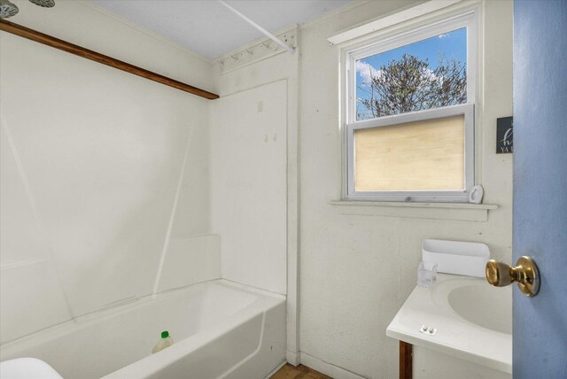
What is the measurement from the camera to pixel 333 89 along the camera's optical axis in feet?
6.33

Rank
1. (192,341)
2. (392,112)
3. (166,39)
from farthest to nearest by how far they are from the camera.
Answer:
(166,39) > (392,112) > (192,341)

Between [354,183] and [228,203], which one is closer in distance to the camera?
[354,183]

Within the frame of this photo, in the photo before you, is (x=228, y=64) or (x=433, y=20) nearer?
(x=433, y=20)

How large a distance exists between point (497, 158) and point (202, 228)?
220cm

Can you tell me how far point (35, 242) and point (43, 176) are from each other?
0.39 m

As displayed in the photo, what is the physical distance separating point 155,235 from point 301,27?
1.94 meters

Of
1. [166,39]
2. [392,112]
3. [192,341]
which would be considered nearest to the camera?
[192,341]

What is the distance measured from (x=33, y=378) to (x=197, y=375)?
690mm

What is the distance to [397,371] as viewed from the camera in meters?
1.68

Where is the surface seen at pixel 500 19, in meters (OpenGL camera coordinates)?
(1.06, 0.84, -1.38)

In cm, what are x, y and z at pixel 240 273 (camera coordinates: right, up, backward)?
(-37, -71, -240)

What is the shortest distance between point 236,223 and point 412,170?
1461mm

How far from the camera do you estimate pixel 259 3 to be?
5.96 ft

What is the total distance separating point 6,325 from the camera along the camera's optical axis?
1.51 metres

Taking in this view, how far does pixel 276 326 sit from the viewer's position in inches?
79.7

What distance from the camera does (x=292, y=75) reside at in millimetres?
2094

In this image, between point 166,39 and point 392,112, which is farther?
point 166,39

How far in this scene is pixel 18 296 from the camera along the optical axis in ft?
5.12

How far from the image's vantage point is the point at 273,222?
86.7 inches

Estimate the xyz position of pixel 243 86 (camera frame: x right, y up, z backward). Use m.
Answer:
(-0.34, 0.88, -2.39)

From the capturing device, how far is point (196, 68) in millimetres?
2500

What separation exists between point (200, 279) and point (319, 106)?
1.75 m
